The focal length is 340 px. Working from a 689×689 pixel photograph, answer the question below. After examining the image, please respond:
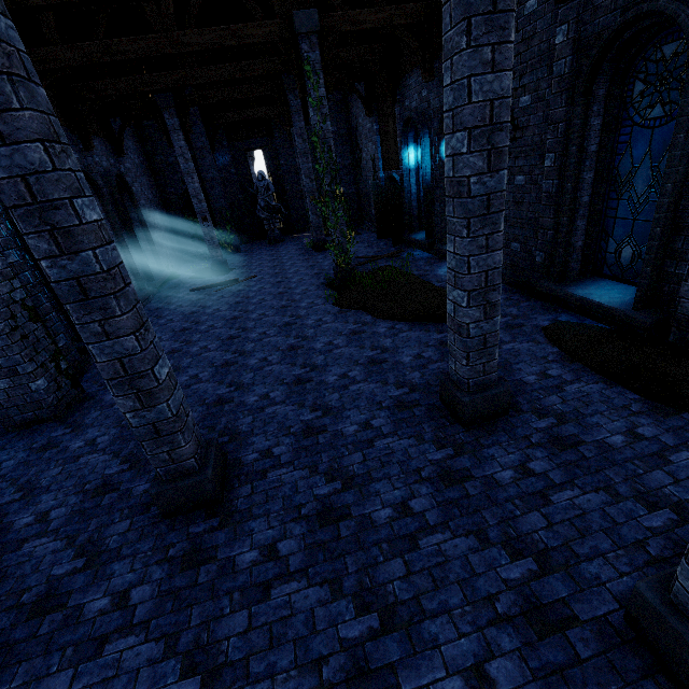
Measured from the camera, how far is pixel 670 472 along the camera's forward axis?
3715mm

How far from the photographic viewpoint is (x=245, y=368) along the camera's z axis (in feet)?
24.2

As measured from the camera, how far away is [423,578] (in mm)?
3172

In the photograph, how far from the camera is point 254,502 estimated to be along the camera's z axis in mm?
4238

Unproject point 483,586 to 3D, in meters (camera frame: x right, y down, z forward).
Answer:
(1.23, 2.13, 3.04)

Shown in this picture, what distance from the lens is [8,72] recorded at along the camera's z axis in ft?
7.94

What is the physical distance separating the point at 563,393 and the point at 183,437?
205 inches

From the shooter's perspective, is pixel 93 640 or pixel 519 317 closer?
pixel 93 640

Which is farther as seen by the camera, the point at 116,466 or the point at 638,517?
the point at 116,466

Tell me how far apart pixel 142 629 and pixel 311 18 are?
1220 cm

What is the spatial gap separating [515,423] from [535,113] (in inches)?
251

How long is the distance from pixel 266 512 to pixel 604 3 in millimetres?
8773

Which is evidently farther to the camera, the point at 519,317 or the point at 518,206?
the point at 518,206

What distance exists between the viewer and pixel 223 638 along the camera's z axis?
300 centimetres

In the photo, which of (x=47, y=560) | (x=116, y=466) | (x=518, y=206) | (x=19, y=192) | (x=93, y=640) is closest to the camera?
(x=19, y=192)

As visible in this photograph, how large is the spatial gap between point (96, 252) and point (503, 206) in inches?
156

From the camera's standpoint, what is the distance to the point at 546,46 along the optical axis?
6.38 meters

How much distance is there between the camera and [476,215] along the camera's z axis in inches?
143

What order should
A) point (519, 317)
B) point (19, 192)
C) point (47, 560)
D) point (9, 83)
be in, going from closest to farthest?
point (9, 83), point (19, 192), point (47, 560), point (519, 317)

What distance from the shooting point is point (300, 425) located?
212 inches

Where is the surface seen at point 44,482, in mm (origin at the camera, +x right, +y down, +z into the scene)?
(-4501, 2077, 5172)

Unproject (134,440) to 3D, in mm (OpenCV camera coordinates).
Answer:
(-3508, 1606, 5742)

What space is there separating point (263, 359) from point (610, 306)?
6.71 m
